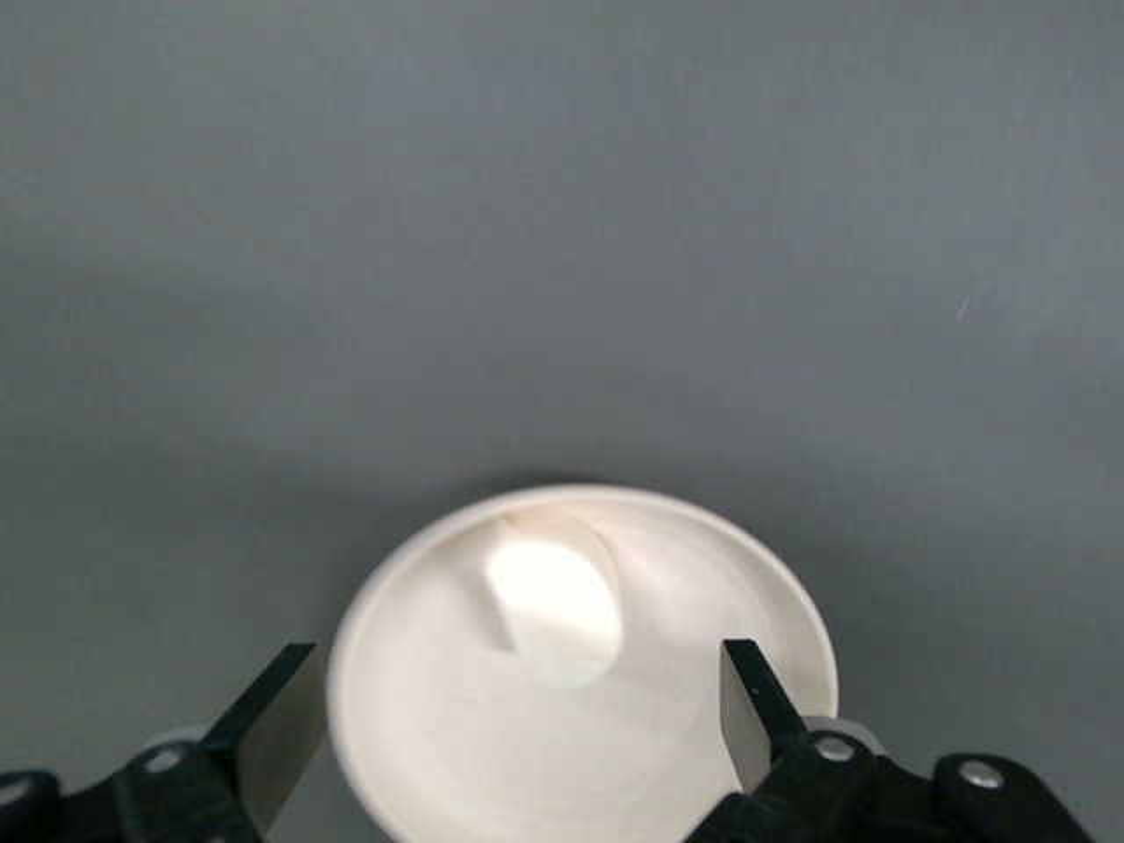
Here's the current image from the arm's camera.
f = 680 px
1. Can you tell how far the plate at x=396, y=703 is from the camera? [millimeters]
The plate at x=396, y=703 sits 284 mm from the camera.
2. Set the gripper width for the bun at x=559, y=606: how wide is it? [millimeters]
Edge to edge, the bun at x=559, y=606 spans 52 mm.
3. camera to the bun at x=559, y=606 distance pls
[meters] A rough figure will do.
In camera coordinates, the bun at x=559, y=606 has a depth of 0.28 m.
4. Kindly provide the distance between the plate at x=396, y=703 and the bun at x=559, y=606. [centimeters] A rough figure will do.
As the crow flies, the plate at x=396, y=703 to the bun at x=559, y=606 is 8 cm.
